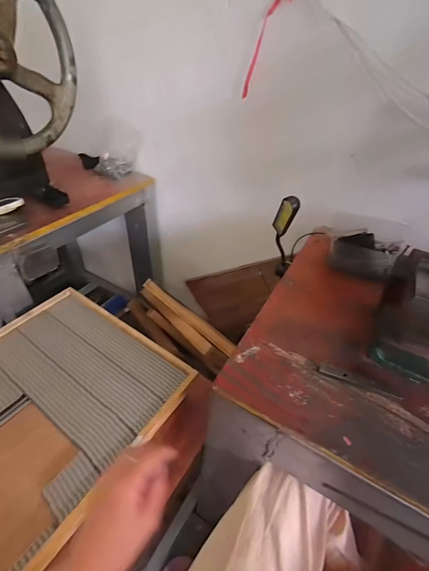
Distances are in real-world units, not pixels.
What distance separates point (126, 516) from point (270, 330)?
0.963ft

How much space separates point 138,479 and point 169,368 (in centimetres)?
27.8

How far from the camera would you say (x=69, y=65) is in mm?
692

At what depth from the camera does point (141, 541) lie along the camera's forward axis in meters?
0.270

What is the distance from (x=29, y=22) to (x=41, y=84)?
0.349 m

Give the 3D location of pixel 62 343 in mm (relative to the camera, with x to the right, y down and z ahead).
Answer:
(-314, 121, 600)

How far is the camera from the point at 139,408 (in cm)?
50.4

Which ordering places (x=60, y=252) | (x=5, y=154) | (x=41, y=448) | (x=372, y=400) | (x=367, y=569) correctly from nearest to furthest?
1. (x=372, y=400)
2. (x=41, y=448)
3. (x=367, y=569)
4. (x=5, y=154)
5. (x=60, y=252)

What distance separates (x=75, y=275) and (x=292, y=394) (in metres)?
1.360

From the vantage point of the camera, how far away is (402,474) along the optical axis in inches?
12.10

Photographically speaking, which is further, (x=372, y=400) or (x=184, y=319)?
(x=184, y=319)

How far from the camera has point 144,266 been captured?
1.062 metres

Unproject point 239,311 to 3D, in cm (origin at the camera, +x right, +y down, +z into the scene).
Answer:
(8.1, 8.6, 93.9)

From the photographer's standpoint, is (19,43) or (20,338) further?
(19,43)

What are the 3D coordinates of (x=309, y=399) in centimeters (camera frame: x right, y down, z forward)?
(11.8, 14.3, 36.2)

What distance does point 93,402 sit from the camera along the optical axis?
51.1 cm

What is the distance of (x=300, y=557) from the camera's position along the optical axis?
369 mm

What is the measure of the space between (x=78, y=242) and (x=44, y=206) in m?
0.704

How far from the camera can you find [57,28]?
643 mm

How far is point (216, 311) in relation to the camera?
1.014 m

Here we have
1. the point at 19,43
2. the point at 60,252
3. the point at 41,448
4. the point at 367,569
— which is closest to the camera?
the point at 41,448

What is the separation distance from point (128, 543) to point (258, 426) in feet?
0.591
